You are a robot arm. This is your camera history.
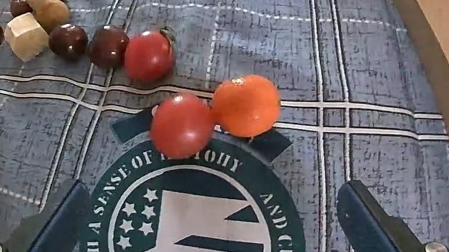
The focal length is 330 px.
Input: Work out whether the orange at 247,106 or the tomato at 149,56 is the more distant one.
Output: The tomato, by depth.
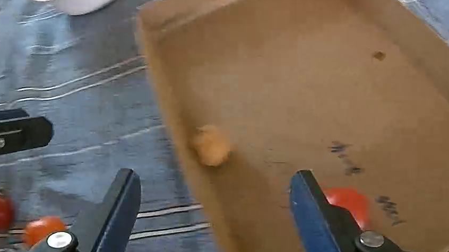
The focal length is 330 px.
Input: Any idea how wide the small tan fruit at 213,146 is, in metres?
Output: The small tan fruit at 213,146: about 0.025 m.
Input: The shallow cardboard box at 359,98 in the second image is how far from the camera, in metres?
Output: Estimated at 0.233 m.
